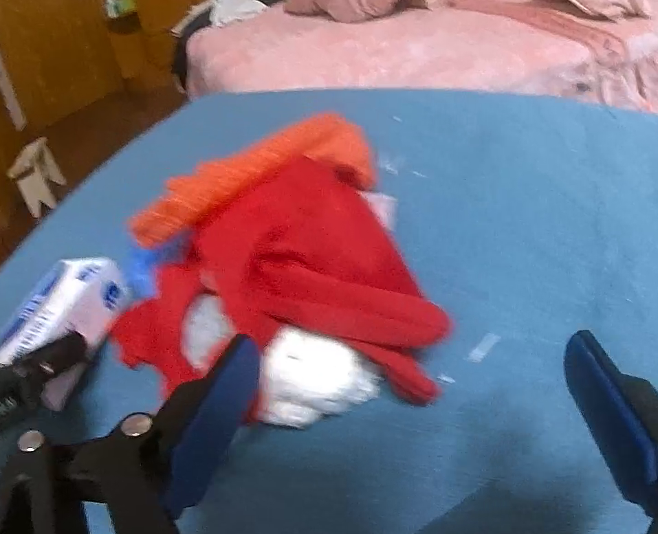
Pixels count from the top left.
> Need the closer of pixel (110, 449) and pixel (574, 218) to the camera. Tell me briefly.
Looks like pixel (110, 449).
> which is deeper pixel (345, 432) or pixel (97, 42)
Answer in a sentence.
Pixel (97, 42) is more distant.
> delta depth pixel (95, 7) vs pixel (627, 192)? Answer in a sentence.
The gap is 2.261 m.
